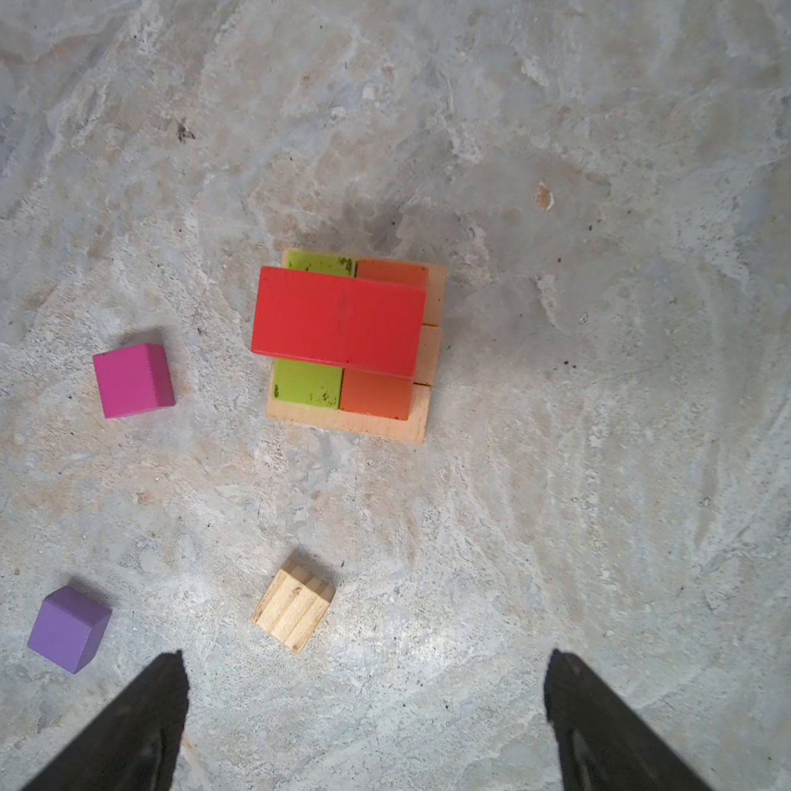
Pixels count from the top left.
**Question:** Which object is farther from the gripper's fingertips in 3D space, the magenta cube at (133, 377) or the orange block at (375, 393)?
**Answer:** The magenta cube

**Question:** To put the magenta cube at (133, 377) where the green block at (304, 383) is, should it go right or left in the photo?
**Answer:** Right

